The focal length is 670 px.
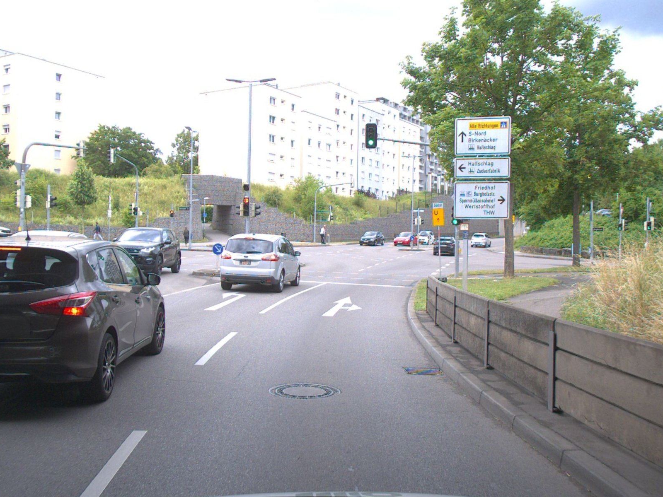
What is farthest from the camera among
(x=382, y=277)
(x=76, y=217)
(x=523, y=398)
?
(x=76, y=217)

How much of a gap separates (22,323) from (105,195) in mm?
64441

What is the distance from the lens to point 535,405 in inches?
247

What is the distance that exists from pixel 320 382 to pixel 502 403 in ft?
7.11

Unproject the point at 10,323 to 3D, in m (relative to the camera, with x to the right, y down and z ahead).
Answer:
(-2.70, 0.60, 5.58)

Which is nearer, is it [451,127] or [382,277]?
[451,127]

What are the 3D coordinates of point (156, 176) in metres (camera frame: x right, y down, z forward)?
(-19.11, -7.55, 72.70)

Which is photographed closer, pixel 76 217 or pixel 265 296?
pixel 265 296

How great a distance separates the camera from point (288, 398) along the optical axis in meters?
6.97

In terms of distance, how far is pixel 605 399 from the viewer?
521 cm

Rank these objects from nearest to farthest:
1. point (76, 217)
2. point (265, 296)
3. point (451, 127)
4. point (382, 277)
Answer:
point (265, 296)
point (451, 127)
point (382, 277)
point (76, 217)

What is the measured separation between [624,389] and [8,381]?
15.8 feet

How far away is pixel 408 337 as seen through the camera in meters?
11.5

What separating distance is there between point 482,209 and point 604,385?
546 inches

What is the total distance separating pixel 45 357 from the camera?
5487 millimetres

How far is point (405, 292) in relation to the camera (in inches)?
854

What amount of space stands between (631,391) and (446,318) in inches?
260

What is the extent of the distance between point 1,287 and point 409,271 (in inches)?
1161

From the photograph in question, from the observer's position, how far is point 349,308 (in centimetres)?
1603

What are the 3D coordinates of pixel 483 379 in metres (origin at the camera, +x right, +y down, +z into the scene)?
(1.69, 1.39, 7.51)

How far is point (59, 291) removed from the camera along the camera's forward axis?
581 cm

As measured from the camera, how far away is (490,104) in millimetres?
22738

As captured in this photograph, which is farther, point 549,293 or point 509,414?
point 549,293
